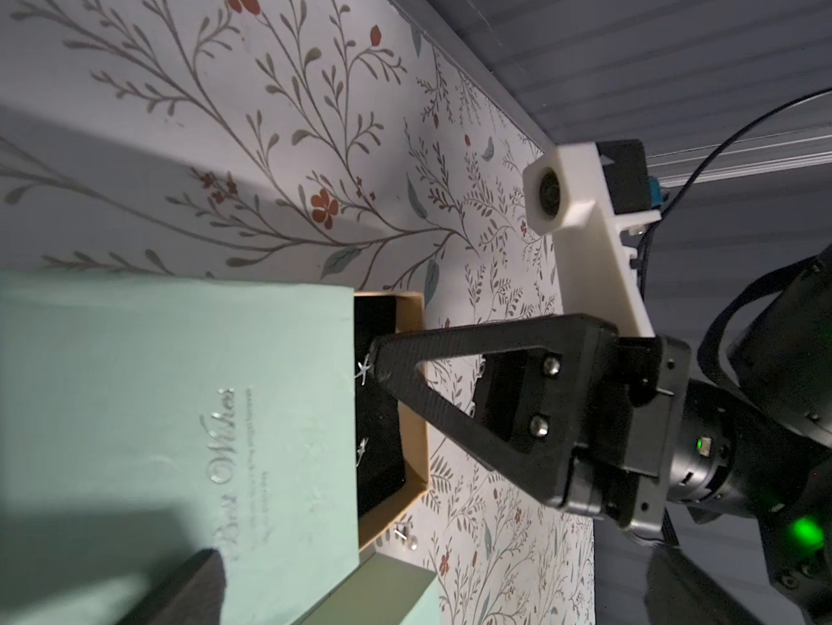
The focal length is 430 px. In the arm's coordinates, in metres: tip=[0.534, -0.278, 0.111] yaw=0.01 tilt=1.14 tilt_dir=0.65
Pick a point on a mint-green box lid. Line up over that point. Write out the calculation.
Mint-green box lid: at (134, 412)
Going straight down, the gripper lands at: (278, 528)
Error right in the picture ≈ -0.041 m
Error up in the picture ≈ 0.033 m
Picture right, in the arm's axes = (cos(yaw), sin(yaw)) = (cos(0.01), sin(0.01)) = (1.000, 0.010)
Picture up, in the arm's axes = (-sin(yaw), cos(yaw)) = (-0.010, 1.000)
Move = error right × picture right + error up × picture up = -0.041 × (1.000, 0.010) + 0.033 × (-0.010, 1.000) = (-0.041, 0.033) m
Goal = tip + move = (0.534, -0.278) + (-0.041, 0.033) = (0.493, -0.245) m
Length of the move = √((-0.041)² + 0.033²) = 0.053 m
Lined up already (within 0.02 m)? 0.053 ≥ 0.02, so no
